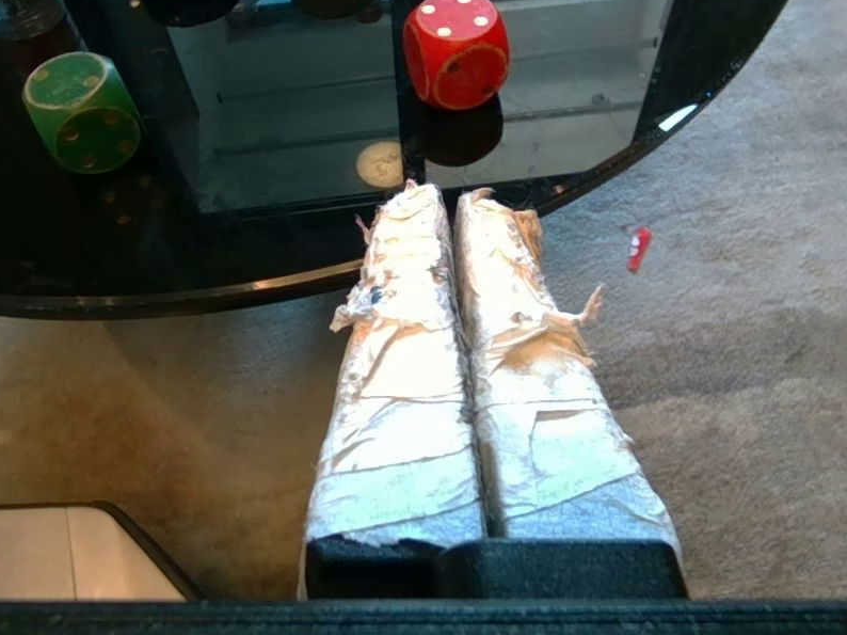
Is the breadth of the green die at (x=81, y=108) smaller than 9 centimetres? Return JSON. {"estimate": true}
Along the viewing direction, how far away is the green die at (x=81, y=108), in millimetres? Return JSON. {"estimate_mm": 346}
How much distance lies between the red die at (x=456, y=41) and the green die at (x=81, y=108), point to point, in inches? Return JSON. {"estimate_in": 7.7}
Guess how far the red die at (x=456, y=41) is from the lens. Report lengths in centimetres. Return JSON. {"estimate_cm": 35.0}
